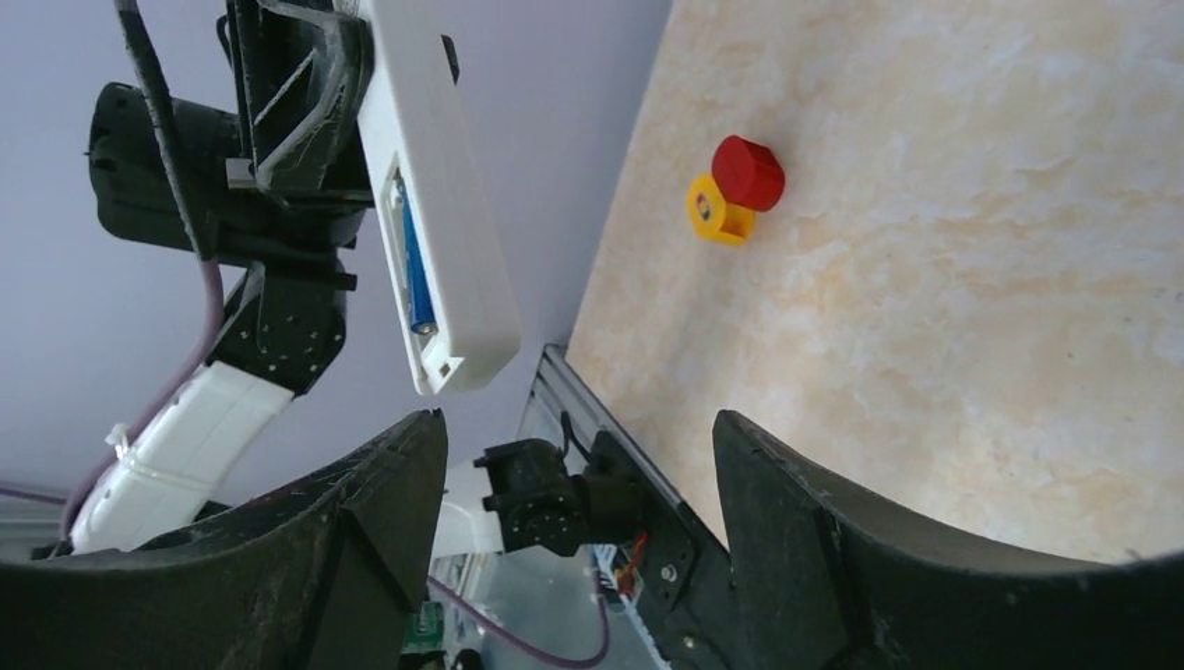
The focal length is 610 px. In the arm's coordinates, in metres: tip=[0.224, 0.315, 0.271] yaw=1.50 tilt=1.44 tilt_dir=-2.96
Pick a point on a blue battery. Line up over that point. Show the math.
Blue battery: at (420, 314)
Where the gripper would land: (1102, 498)
Gap right in the image: about -0.012 m
Gap up in the image: about 0.025 m
Image right, in the arm's axes = (cos(yaw), sin(yaw)) = (cos(1.50), sin(1.50)) = (0.071, 0.997)
Image up, in the arm's axes = (-sin(yaw), cos(yaw)) = (-0.997, 0.071)
Move = gap right * image right + gap up * image up = -0.012 * (0.071, 0.997) + 0.025 * (-0.997, 0.071) = (-0.026, -0.010) m
Goal = tip + move = (0.224, 0.315) + (-0.026, -0.010) = (0.198, 0.305) m
Length of the move = sqrt((-0.026)^2 + (-0.010)^2) = 0.028 m
Lined up before the move (within 0.02 m)? 0.028 >= 0.02, so no
